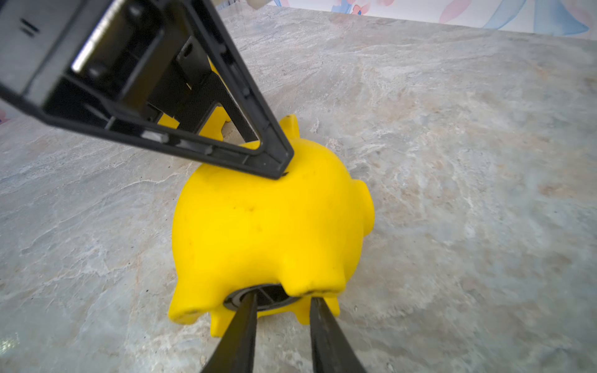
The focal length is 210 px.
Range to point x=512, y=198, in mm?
Maybe 180 mm.
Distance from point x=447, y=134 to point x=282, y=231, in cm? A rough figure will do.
About 24 cm.
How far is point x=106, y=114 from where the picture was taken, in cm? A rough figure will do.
Maybe 7 cm.
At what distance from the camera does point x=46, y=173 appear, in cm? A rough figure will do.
The depth is 29 cm.
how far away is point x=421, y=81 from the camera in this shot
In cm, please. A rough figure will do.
Approximately 29 cm.
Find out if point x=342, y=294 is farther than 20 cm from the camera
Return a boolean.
False
